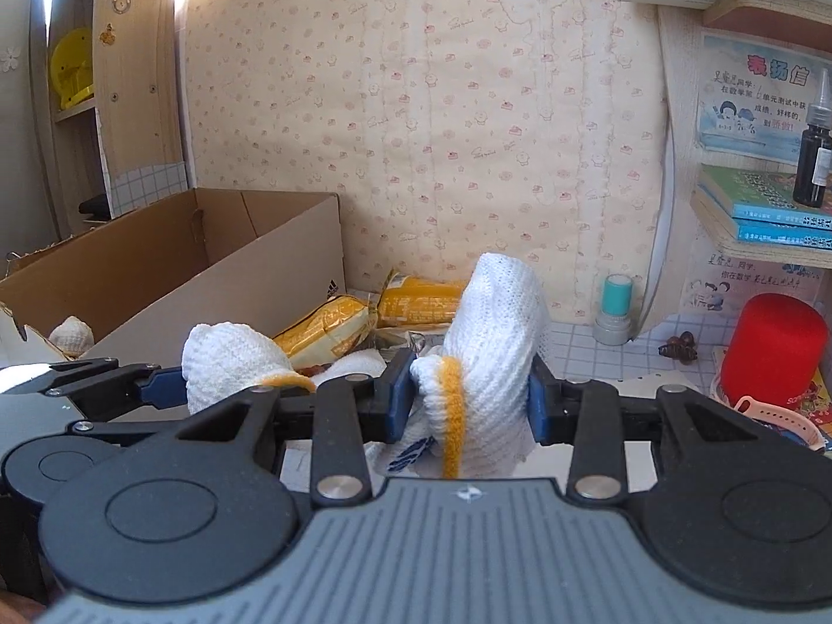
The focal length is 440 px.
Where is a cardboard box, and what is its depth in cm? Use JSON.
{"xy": [259, 260], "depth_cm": 31.7}
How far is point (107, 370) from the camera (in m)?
0.144
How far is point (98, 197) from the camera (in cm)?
49.0
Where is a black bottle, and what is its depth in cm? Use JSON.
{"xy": [817, 143], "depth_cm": 20.8}
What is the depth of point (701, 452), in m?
0.060
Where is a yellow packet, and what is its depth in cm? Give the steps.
Position in the image: (340, 323)
Opposite edges: (313, 311), (343, 355)
Span in the image = √((343 − 313)² + (355 − 311)²) = 53 px
Physical span ≈ 3.6 cm
Distance = focal length × physical span / span in the image = 440 × 3.6 / 53 = 29.9 cm
